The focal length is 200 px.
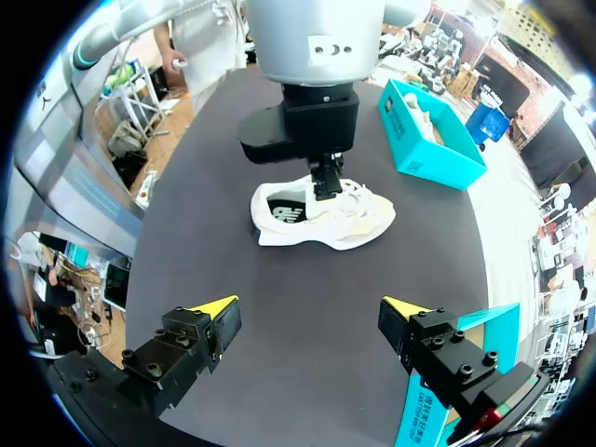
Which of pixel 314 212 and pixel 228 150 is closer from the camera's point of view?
pixel 314 212

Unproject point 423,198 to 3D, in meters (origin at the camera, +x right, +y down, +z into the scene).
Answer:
(0.314, -0.085, 0.481)

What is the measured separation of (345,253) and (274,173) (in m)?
0.242

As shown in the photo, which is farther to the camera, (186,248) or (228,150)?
(228,150)

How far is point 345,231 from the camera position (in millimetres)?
348

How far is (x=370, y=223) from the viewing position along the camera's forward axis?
359 millimetres

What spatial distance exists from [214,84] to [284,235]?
86.8 cm

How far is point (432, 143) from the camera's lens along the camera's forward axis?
14.97 inches

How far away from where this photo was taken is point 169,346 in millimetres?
49

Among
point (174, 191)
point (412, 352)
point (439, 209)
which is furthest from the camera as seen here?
point (439, 209)

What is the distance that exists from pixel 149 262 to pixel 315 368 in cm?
40.8

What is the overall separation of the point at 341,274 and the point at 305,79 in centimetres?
33.7

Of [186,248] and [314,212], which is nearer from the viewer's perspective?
[314,212]

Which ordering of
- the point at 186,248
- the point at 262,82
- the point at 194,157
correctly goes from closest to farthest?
the point at 186,248 → the point at 194,157 → the point at 262,82

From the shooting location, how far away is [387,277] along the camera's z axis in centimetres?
38.4

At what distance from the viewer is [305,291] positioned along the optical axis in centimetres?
35.2

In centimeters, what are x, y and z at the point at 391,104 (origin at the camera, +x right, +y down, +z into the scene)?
(26.7, -41.3, 51.6)

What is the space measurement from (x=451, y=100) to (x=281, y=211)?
5.013 metres

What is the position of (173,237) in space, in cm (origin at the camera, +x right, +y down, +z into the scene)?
(-29.7, 1.9, 34.9)

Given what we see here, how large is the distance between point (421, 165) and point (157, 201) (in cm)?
69.6

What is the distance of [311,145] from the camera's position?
0.173 m

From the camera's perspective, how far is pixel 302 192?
0.347m

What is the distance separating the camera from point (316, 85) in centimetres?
10.7
